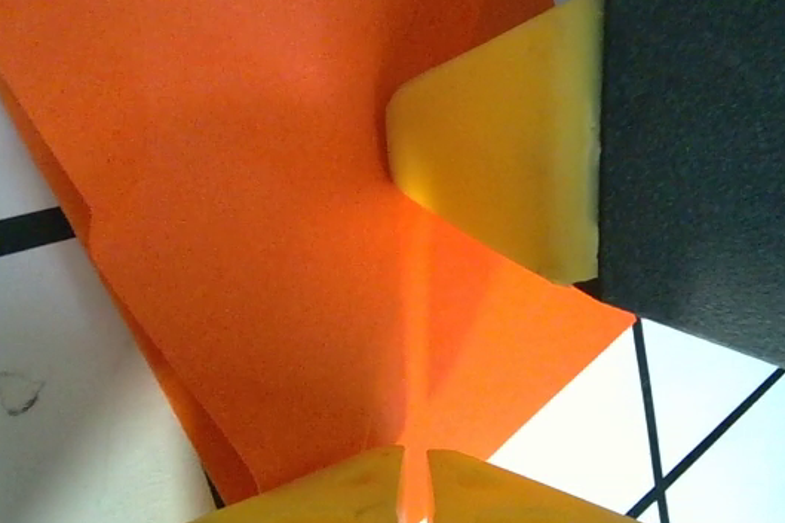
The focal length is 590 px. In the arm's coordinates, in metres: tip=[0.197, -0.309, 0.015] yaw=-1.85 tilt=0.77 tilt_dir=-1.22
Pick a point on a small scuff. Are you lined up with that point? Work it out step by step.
Small scuff: at (17, 390)
Going straight down, the gripper lands at: (389, 465)
Gap right in the picture ≈ -0.053 m
Gap up in the picture ≈ 0.020 m
Picture right, in the arm's axes = (cos(yaw), sin(yaw)) = (cos(-1.85), sin(-1.85)) = (-0.276, -0.961)
Picture up, in the arm's axes = (-sin(yaw), cos(yaw)) = (0.961, -0.276)
Move = gap right · picture right + gap up · picture up = -0.053 · (-0.276, -0.961) + 0.020 · (0.961, -0.276) = (0.034, 0.045) m
Goal = tip + move = (0.197, -0.309) + (0.034, 0.045) = (0.231, -0.264) m
Distance to move = √(0.034² + 0.045²) = 0.056 m
Lined up (within 0.02 m)? 0.056 ≥ 0.02, so no
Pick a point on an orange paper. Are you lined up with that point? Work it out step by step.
Orange paper: at (198, 85)
Going straight down, the gripper lands at: (389, 465)
Gap right in the picture ≈ -0.031 m
Gap up in the picture ≈ 0.058 m
Picture right, in the arm's axes = (cos(yaw), sin(yaw)) = (cos(-1.85), sin(-1.85)) = (-0.276, -0.961)
Picture up, in the arm's axes = (-sin(yaw), cos(yaw)) = (0.961, -0.276)
Move = gap right · picture right + gap up · picture up = -0.031 · (-0.276, -0.961) + 0.058 · (0.961, -0.276) = (0.064, 0.014) m
Goal = tip + move = (0.197, -0.309) + (0.064, 0.014) = (0.261, -0.295) m
Distance to move = √(0.064² + 0.014²) = 0.066 m
Lined up (within 0.02 m)? 0.066 ≥ 0.02, so no
